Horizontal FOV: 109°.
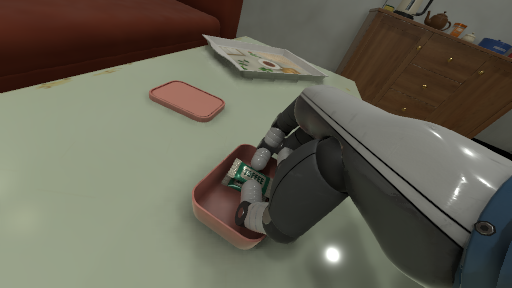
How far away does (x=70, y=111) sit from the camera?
0.251 metres

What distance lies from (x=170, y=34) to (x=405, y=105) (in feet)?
6.835

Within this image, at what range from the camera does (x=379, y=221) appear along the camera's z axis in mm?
74

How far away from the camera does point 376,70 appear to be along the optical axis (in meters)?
1.700

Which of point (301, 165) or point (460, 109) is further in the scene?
point (460, 109)

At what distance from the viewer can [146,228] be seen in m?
0.174

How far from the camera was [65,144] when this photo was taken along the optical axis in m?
0.213

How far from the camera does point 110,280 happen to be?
0.464ft

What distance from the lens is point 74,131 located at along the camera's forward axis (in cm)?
23.0

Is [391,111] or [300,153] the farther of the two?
[391,111]

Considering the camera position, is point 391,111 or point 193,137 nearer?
point 193,137

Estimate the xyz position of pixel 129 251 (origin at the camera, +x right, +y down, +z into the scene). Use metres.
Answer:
(-0.108, 0.092, 0.158)

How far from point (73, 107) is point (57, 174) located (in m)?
0.121

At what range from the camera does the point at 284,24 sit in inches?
81.72

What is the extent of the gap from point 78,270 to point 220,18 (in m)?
0.992

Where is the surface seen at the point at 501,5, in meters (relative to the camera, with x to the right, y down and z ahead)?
(2.045, -1.153, 1.536)

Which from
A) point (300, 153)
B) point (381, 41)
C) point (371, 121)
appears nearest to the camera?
point (371, 121)

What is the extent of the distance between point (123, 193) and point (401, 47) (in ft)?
6.951

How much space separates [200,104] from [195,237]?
0.770ft

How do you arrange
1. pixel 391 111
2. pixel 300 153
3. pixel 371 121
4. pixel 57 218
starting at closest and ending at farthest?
pixel 371 121 → pixel 300 153 → pixel 57 218 → pixel 391 111

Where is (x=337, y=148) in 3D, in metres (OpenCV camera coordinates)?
(0.043, 0.002, 0.097)

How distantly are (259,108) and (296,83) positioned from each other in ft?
0.905

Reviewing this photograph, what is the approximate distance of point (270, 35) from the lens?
7.145 feet
